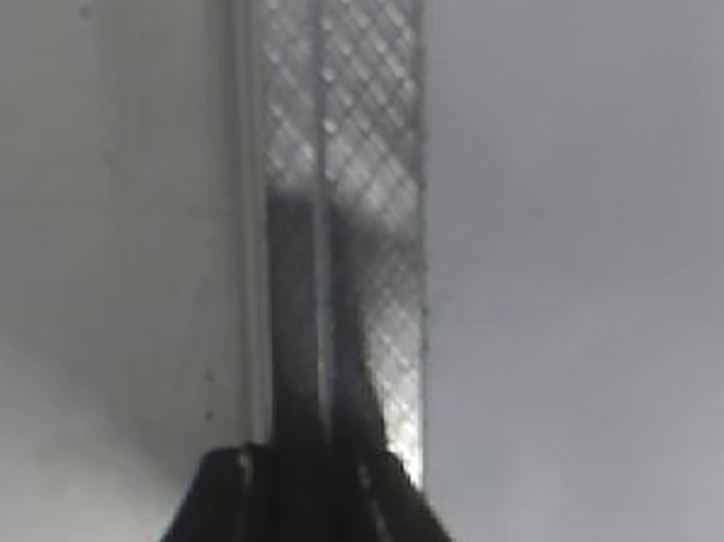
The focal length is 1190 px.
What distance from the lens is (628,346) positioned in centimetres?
13.6

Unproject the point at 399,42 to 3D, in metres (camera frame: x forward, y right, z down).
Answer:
(0.119, 0.004, -0.023)

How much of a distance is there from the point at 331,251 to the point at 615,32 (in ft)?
0.123

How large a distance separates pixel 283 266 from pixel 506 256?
0.025 m

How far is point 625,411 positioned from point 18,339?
0.222 ft

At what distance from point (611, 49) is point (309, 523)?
5.8cm

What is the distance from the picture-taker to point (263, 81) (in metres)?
0.117

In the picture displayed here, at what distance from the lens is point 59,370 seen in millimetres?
124

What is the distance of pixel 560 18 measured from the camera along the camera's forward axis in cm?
12.4

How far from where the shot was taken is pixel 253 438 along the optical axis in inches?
5.11

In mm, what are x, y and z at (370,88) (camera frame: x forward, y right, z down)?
(119, 1, -18)

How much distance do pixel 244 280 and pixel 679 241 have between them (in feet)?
0.157

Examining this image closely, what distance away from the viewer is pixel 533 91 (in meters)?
0.126

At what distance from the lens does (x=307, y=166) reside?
119mm

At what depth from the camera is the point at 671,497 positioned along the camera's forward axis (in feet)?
0.468

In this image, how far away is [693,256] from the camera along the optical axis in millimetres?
135

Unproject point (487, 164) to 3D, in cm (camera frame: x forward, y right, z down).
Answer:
(12.7, 1.3, -1.1)

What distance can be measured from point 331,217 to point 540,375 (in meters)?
0.032
